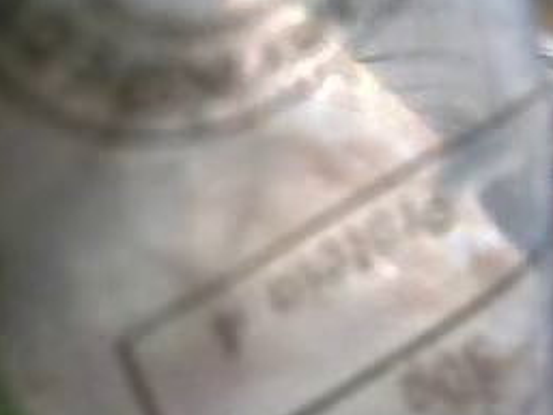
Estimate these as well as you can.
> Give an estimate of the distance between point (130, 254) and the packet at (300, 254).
1.3 centimetres
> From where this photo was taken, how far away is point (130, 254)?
6.0 centimetres
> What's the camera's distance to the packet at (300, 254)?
6.4 centimetres
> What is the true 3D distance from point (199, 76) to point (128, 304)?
1.7 centimetres
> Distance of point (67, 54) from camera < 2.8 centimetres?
nope
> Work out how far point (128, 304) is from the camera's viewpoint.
5.9 centimetres
